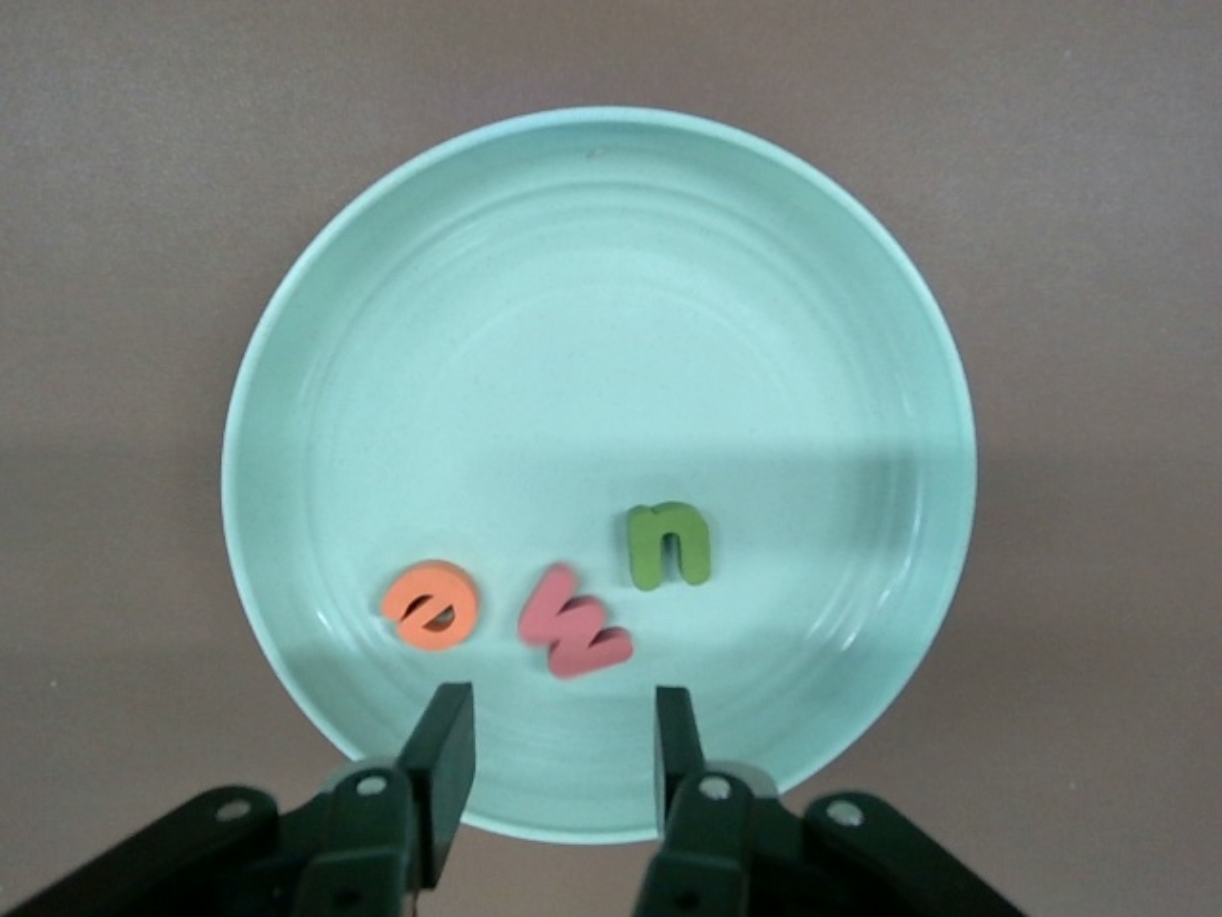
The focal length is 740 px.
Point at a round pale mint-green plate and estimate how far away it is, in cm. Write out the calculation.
Pixel: (583, 316)
Edges: (243, 597), (952, 345)
Apparent size = √((952 − 243)² + (597 − 345)²) = 752 px
Real size ≈ 19.3 cm
Distance = focal length × real size ÷ apparent size = 740 × 19.3 ÷ 752 = 19.0 cm
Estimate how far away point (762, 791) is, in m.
0.13
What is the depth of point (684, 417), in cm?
21.1
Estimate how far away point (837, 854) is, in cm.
10.2
